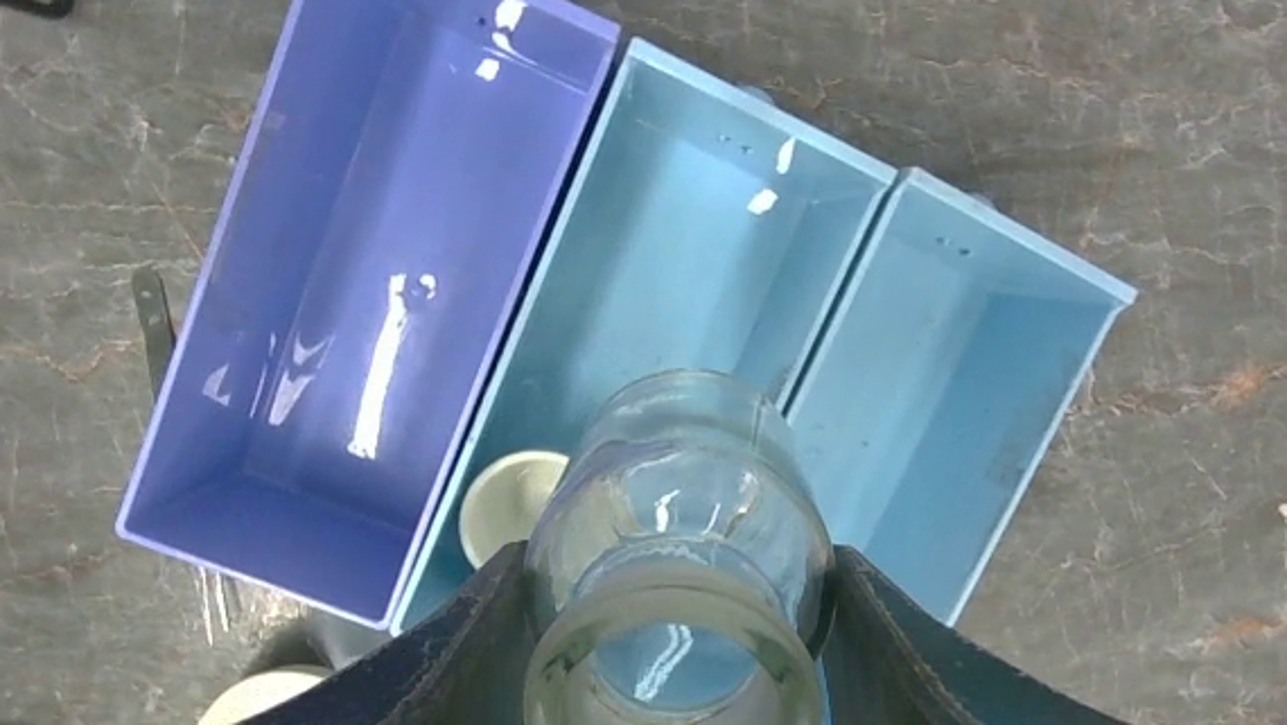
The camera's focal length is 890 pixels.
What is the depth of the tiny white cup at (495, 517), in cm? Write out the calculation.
Actual size: about 3.9 cm
Endpoints: (472, 563), (532, 450)
Apparent size = sqrt((532 - 472)^2 + (563 - 450)^2) = 128 px
Depth = focal length * actual size / apparent size = 890 * 3.9 / 128 = 27.1 cm
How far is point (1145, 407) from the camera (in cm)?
32.8
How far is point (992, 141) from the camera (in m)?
0.303
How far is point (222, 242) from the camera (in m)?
0.217
